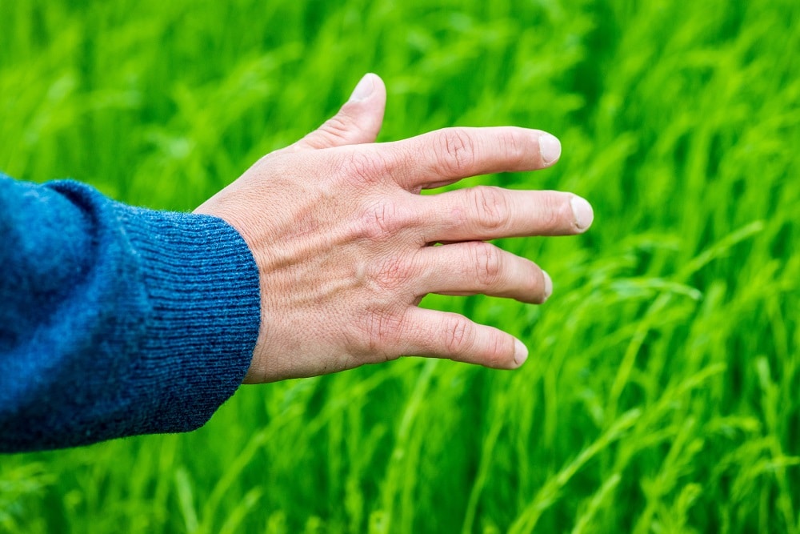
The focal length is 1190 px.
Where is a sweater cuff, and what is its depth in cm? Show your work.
Position in the image: (191, 315)
Edges: (191, 214), (193, 428)
Apparent size = √((193 - 191)² + (428 - 214)²) = 214 px
Actual size ≈ 10.5 cm
Distance = focal length · actual size / apparent size = 1190 · 10.5 / 214 = 58.4 cm
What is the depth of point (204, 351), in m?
0.58
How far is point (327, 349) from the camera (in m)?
0.63
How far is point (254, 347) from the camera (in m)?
0.60
